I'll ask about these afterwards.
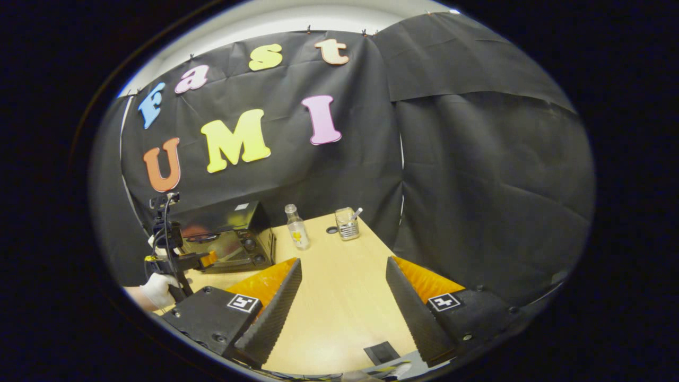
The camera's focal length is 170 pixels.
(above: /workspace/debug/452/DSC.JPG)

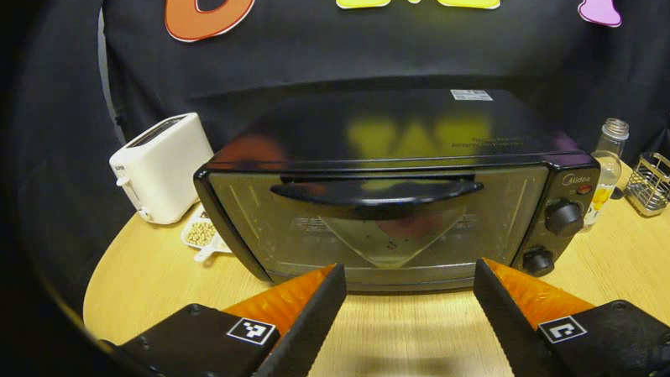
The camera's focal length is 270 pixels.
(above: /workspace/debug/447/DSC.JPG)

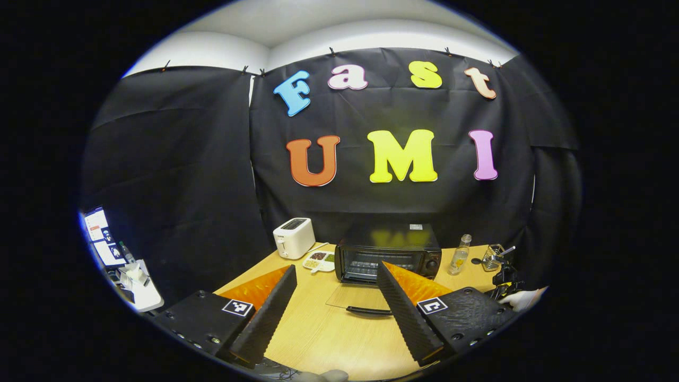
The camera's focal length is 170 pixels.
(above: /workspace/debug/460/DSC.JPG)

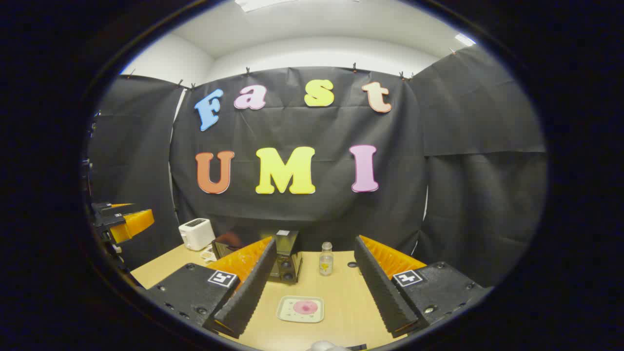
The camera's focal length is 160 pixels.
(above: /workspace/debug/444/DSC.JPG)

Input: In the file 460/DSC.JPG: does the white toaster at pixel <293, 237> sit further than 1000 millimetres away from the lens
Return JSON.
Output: {"value": false}
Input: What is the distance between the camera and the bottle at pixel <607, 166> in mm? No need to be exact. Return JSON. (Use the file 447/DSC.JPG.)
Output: {"value_mm": 189}
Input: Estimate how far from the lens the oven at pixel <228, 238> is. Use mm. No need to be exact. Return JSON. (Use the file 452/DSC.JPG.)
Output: {"value_mm": 420}
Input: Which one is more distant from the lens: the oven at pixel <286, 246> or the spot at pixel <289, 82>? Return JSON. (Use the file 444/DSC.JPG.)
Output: {"value": "spot at pixel <289, 82>"}
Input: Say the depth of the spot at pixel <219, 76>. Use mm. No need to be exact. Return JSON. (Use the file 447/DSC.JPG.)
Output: {"value_mm": 496}
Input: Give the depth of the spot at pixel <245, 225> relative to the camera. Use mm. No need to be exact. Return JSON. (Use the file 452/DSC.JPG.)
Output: {"value_mm": 439}
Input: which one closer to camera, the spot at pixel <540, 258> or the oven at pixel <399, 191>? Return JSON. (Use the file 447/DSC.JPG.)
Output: {"value": "oven at pixel <399, 191>"}
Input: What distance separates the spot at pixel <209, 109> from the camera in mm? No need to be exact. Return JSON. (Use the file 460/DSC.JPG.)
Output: {"value_mm": 615}
